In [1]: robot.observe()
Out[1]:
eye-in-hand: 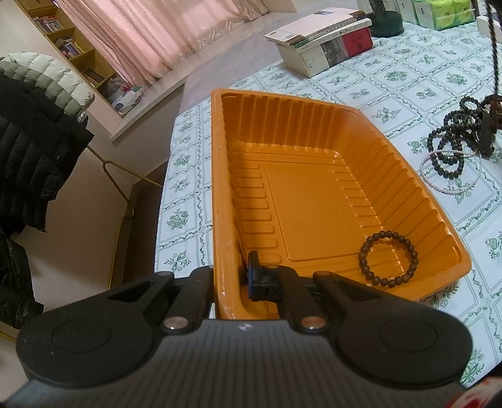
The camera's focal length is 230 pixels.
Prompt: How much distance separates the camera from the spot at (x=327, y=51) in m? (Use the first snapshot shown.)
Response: 0.448

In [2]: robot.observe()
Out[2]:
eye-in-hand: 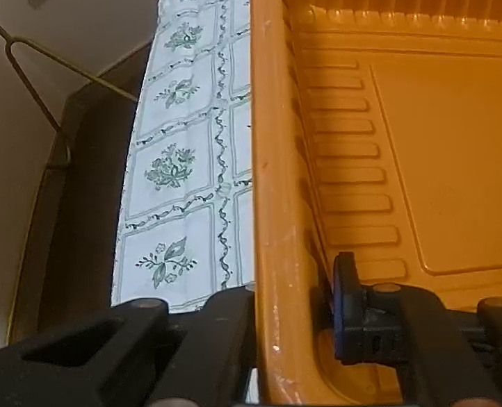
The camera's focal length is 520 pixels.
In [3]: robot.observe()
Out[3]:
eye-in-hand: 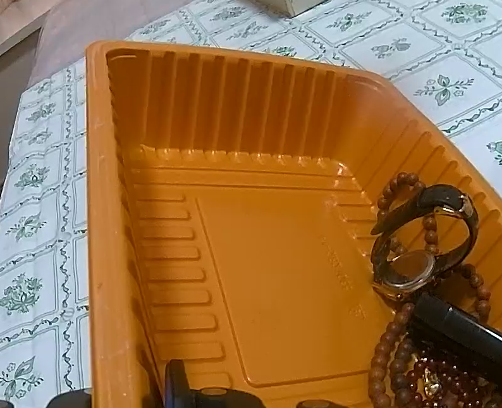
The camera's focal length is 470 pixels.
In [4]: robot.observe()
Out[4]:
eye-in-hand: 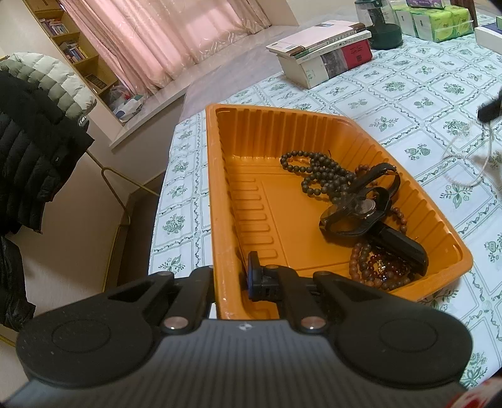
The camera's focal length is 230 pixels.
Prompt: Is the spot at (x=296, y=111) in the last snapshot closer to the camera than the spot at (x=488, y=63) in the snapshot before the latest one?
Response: yes

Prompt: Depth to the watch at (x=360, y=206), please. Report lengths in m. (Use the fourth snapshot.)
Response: 0.202

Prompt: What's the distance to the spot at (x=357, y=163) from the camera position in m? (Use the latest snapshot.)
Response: 0.270

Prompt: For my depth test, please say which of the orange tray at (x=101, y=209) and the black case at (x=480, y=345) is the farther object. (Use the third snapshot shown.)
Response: black case

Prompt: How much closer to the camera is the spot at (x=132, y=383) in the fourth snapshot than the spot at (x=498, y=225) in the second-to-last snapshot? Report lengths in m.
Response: 0.184

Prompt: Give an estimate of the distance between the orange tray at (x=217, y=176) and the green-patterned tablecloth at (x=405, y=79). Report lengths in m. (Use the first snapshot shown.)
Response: 0.419

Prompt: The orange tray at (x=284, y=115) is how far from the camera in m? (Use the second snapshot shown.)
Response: 0.145

